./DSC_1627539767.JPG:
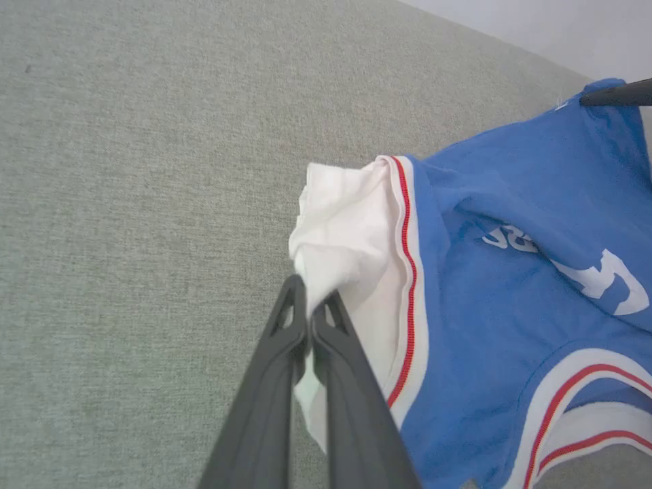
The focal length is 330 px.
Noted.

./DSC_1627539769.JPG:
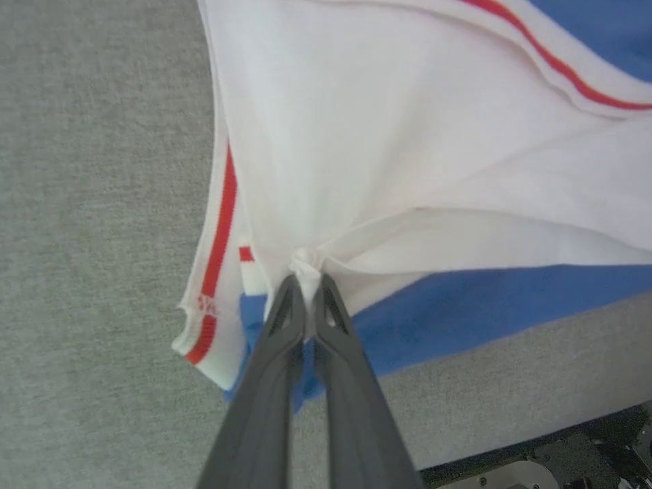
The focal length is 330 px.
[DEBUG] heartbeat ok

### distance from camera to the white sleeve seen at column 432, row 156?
0.124 metres.

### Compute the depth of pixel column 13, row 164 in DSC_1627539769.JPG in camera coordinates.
0.099 metres.

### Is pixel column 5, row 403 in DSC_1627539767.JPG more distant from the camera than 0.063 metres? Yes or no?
Yes.

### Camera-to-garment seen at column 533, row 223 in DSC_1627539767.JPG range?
0.204 metres.

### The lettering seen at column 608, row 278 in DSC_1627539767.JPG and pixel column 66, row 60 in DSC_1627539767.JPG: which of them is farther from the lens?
The lettering seen at column 608, row 278 in DSC_1627539767.JPG.

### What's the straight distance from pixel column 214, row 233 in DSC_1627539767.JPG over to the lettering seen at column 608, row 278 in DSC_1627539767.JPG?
0.259 metres.

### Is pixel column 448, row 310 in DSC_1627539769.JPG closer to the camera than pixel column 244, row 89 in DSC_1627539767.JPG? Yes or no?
Yes.

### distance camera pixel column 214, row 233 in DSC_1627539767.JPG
0.160 metres.

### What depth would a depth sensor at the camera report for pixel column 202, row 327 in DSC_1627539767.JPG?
0.144 metres.

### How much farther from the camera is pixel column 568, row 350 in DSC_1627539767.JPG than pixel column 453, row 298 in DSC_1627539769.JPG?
0.083 metres.

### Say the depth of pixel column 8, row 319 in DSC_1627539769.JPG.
0.097 metres.

